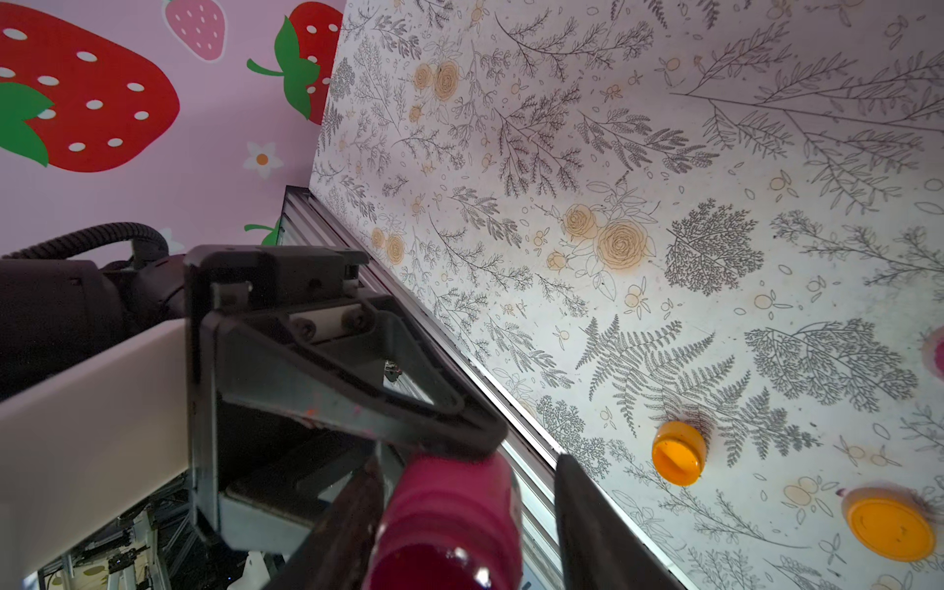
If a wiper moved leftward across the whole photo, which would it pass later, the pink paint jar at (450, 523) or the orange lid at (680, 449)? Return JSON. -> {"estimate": "the pink paint jar"}
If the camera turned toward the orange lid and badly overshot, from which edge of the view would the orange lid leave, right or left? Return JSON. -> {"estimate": "left"}
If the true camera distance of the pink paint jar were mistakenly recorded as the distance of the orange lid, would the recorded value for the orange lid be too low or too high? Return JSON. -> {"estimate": "too low"}
